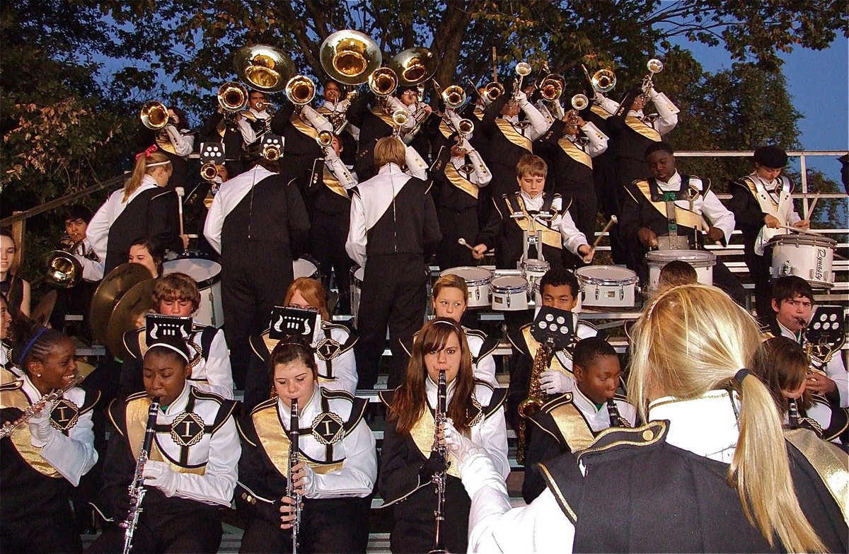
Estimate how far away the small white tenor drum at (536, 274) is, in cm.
689.1
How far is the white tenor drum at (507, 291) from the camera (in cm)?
667.2
